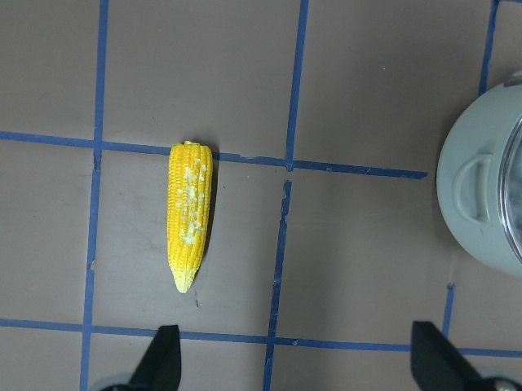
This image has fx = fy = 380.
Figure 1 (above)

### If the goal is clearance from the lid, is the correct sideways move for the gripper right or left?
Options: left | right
left

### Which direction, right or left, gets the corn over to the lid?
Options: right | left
right

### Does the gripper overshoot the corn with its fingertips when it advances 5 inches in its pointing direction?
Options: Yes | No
No

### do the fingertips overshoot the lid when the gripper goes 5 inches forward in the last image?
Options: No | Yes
No

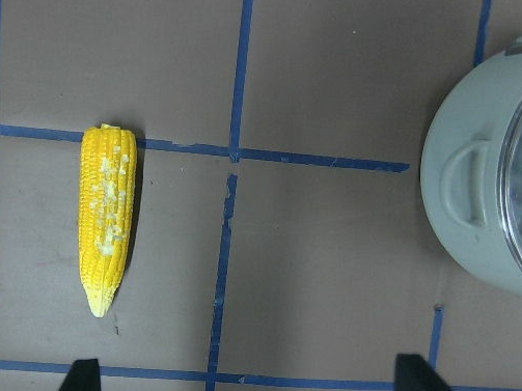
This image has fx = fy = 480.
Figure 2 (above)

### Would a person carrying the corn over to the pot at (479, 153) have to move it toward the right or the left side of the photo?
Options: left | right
right

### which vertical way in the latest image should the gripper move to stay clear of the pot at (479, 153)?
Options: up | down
down

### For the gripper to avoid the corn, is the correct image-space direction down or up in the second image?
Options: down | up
down

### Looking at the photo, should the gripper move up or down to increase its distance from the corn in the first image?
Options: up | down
down

